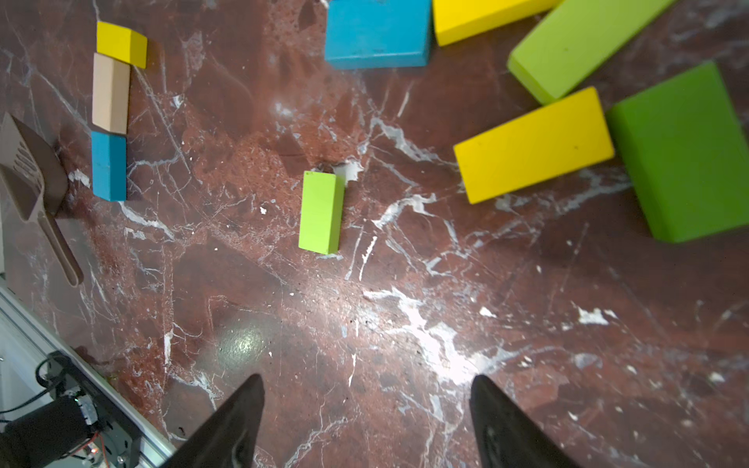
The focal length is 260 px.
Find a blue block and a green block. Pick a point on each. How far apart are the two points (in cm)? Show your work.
Blue block: pixel (378, 34), depth ≈ 14.4 cm
Green block: pixel (677, 133), depth ≈ 10.6 cm
Difference across the image ≈ 13.5 cm
Depth difference = 14.4 - 10.6 = 3.8 cm
Total distance = √(difference across the image² + depth difference²) = √(13.5² + 3.8²) = 14.0 cm
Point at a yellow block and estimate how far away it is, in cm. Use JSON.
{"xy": [555, 140], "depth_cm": 12.1}
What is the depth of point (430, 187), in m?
0.159
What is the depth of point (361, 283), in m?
0.184
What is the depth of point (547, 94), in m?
0.122
